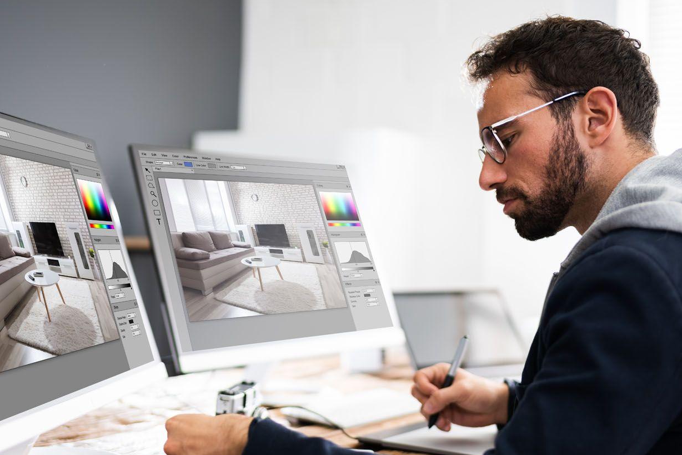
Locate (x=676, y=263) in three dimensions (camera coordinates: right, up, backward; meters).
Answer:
(0.35, -0.04, -0.78)

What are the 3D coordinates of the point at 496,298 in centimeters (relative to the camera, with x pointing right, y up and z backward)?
(46, -21, -213)

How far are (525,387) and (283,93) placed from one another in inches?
70.7

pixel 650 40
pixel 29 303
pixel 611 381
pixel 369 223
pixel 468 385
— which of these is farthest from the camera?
pixel 650 40

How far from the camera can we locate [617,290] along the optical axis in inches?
30.1

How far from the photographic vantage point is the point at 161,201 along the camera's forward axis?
4.26ft

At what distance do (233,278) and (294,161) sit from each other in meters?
0.32

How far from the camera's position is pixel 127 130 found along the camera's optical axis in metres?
2.40

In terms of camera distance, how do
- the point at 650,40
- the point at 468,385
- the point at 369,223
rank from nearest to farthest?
the point at 468,385 → the point at 369,223 → the point at 650,40

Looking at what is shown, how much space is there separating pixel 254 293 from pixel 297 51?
60.3 inches

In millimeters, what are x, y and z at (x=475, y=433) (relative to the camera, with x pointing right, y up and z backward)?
(235, -361, -1252)

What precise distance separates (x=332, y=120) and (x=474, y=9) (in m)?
0.60

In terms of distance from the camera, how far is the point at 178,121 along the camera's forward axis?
2.59m

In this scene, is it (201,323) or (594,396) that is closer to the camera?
(594,396)

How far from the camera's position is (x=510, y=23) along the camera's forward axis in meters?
2.30

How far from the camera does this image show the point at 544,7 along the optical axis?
2259mm

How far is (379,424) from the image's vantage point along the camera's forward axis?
1.31 meters

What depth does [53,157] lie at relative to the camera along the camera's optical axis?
1.10 metres

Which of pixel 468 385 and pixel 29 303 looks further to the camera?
pixel 468 385

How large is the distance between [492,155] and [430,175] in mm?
1218

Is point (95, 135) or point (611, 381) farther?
point (95, 135)

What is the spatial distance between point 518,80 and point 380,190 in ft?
3.65

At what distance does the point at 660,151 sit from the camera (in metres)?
2.04
